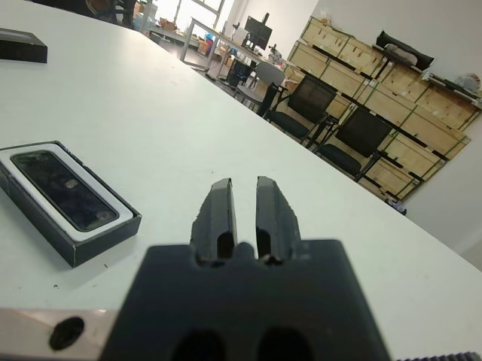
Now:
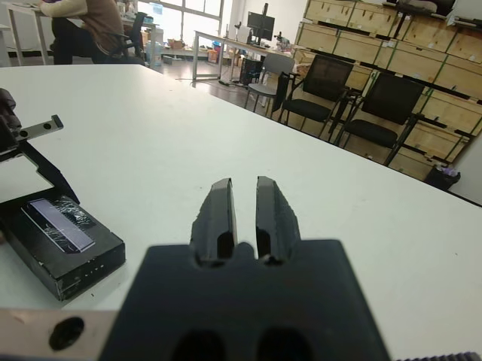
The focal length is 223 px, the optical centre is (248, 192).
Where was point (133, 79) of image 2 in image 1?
[130, 45]
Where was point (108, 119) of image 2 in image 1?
[108, 77]
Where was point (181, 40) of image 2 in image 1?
[173, 23]
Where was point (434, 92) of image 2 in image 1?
[398, 135]
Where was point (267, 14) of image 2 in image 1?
[266, 24]
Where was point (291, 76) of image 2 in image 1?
[280, 89]
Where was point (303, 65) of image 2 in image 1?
[291, 82]
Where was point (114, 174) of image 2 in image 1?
[120, 137]
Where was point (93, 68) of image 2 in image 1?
[87, 21]
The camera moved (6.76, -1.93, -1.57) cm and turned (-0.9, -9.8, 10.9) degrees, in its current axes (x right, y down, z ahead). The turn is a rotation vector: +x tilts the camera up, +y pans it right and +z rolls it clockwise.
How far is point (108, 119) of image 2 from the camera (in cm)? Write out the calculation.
In image 1: (108, 77)
Lens distortion: small
With the camera's turn undone = (108, 77) rotated by (0.9, 9.8, -10.9) degrees = (138, 106)
Disparity in x = 138 - 108 = 30 px
Pixels from centre = 138 - 248 = -110 px
Depth = (focal length · move right - pixels from centre · move ahead) / disparity = (223 · 6.76 - (-110) · (-1.57)) / 30 = (1507.48 - 172.7) / 30 = 1334.78 / 30 = 44.5 cm
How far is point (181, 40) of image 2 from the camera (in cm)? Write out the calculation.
In image 1: (173, 23)
Lens distortion: small
With the camera's turn undone = (173, 23) rotated by (0.9, 9.8, -10.9) degrees = (184, 40)
Disparity in x = 184 - 181 = 3 px, too small to triangulate
Estimated depth ≈ 438.4 cm
